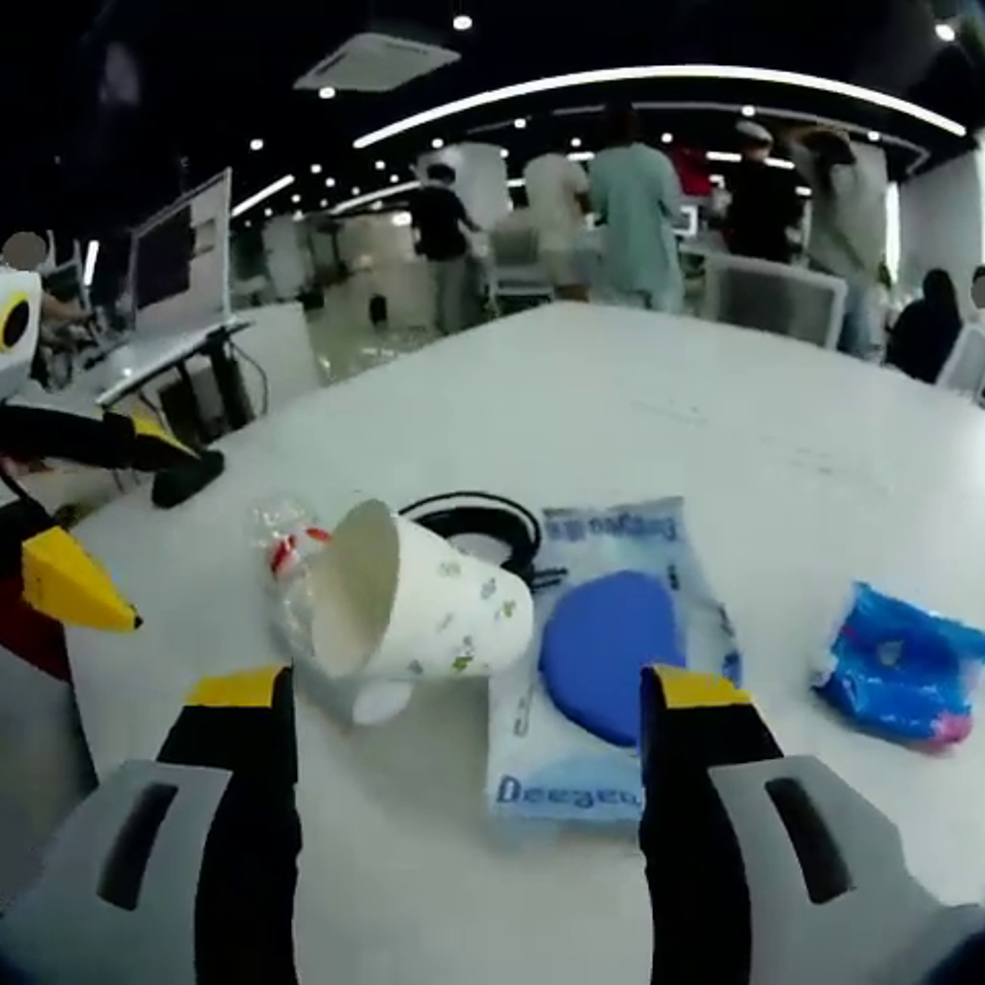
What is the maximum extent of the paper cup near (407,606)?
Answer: 9.4 centimetres, roughly.
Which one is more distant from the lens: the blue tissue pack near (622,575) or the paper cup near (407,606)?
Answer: I'd go with the blue tissue pack.
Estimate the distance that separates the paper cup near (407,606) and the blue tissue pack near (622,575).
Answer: Estimated: 15.4 centimetres.
